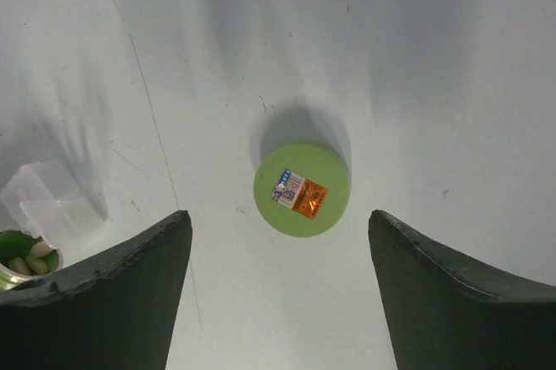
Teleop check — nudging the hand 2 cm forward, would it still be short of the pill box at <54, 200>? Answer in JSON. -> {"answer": true}
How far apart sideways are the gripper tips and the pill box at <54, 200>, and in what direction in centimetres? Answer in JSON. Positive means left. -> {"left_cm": 14.1}
